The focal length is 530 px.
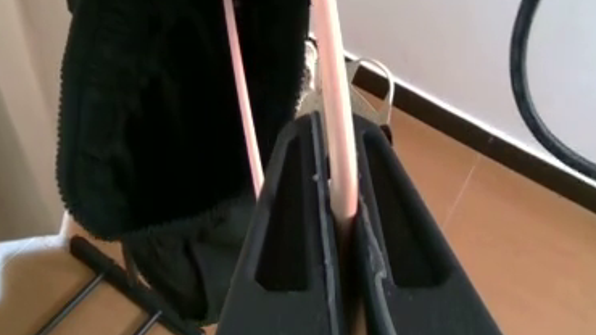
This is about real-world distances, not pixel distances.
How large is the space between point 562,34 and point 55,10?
3.753 ft

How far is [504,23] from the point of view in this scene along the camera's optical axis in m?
1.338

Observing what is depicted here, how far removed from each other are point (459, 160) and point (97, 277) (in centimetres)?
104.8

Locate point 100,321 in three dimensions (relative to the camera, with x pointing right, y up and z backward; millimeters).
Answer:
(-433, -337, -1150)

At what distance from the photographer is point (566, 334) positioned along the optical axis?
49.08 inches

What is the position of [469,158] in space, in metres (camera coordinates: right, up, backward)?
(0.515, 0.028, -1.574)

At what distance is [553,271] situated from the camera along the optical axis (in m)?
1.359

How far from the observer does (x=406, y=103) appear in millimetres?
1645

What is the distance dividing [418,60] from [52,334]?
119.7cm

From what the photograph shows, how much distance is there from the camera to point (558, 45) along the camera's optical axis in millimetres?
1297

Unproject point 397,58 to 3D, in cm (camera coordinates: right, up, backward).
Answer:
(30.4, 33.5, -159.8)

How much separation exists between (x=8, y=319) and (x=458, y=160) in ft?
4.060

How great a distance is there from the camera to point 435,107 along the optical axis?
1.592 m

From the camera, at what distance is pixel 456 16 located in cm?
140.8

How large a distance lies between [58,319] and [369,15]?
3.814 feet

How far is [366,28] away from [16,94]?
102.7 centimetres

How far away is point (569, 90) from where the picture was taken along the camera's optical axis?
134.8 centimetres

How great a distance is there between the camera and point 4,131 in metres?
0.931
